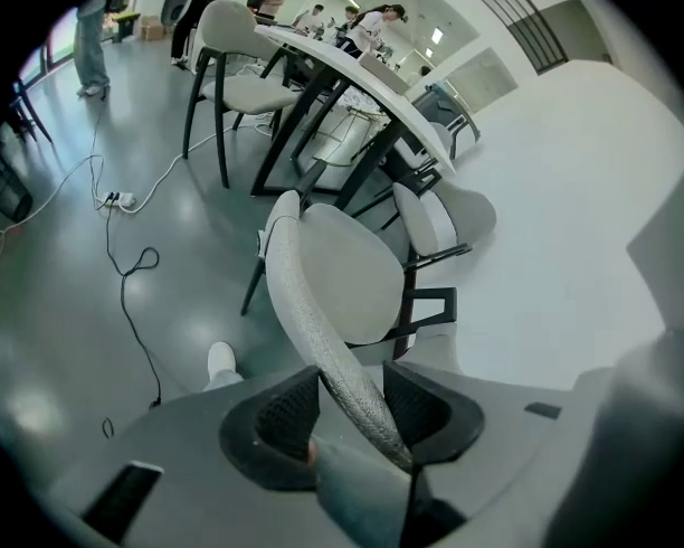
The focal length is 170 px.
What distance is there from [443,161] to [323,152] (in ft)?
3.944

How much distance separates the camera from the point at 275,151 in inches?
23.90

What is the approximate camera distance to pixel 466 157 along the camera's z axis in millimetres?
1413

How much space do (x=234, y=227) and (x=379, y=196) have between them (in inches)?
48.43

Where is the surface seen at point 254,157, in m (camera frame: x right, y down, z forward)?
(-0.550, -0.735, 0.881)

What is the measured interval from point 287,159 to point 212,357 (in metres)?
1.214

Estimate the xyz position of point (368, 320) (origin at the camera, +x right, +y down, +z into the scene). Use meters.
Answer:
(0.076, 0.135, 0.477)

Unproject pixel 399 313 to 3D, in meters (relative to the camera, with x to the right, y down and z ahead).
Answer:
(0.425, 0.293, 1.190)

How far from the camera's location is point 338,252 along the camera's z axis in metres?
0.460

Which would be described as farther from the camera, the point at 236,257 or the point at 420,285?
the point at 420,285

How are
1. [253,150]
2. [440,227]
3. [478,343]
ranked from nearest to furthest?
[478,343], [253,150], [440,227]

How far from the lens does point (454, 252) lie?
2.502 ft

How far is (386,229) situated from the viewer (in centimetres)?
139.0

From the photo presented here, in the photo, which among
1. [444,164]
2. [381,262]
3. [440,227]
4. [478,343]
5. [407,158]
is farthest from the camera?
[440,227]

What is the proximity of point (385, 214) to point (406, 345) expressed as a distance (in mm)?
1096

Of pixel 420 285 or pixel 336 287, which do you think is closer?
pixel 336 287

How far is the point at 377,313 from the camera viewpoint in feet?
1.656

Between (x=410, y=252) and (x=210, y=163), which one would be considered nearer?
(x=210, y=163)

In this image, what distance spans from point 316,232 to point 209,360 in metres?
0.613

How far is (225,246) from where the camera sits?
68.6 centimetres

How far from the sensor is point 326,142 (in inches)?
51.63

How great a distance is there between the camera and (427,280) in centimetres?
114.5

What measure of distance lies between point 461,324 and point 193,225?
1.428 m
